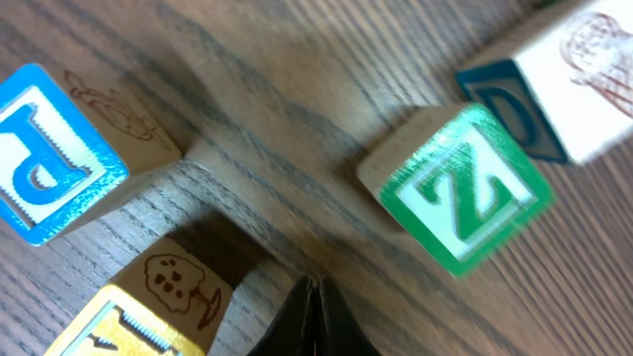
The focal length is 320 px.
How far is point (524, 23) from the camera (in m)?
0.092
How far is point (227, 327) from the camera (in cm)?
11.0
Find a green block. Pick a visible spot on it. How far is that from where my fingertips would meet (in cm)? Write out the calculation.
Where the fingertips would meet: at (313, 294), depth ≈ 9.5 cm
Green block: at (453, 178), depth ≈ 7.0 cm
Forward = object depth - fingertip depth = 7.0 - 9.5 = -2.5 cm
Right of the fingertips ≈ 3.1 cm
Down from the fingertips ≈ -3.4 cm
Straight-line distance = √(forward² + right² + down²) = √((-2.5)² + 3.1² + (-3.4)²) = 5.2 cm
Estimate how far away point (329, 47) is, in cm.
9.4
